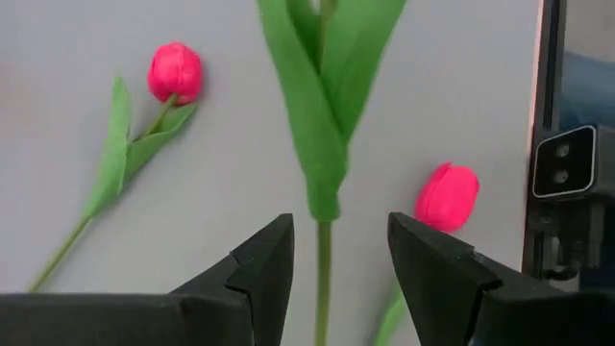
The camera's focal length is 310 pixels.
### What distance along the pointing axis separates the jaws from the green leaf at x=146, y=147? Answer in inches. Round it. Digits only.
5

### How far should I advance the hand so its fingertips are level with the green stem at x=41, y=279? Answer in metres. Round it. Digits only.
0.07

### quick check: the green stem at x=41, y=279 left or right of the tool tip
left

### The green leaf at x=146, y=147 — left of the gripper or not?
yes

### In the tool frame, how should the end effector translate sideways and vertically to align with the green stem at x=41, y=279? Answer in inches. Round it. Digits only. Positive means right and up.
-7, -3

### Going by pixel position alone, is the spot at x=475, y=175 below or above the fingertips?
above

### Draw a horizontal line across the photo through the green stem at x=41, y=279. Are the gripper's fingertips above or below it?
above

